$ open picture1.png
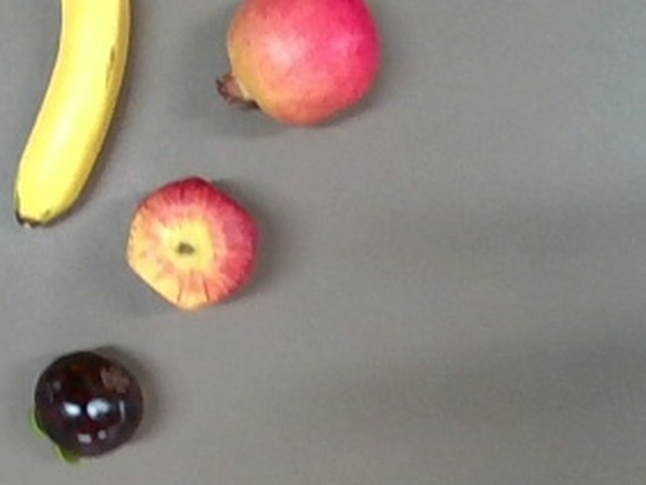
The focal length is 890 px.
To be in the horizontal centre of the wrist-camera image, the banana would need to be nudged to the right.
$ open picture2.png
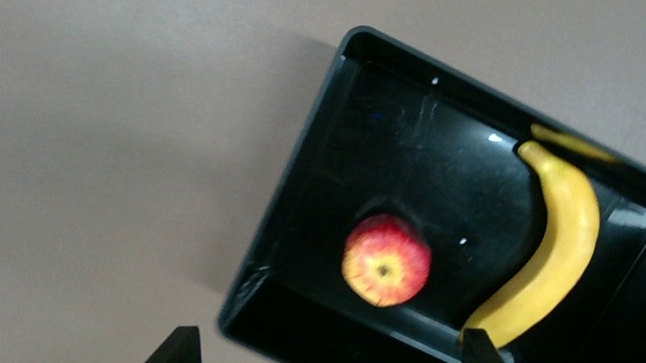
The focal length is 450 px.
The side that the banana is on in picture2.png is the right.
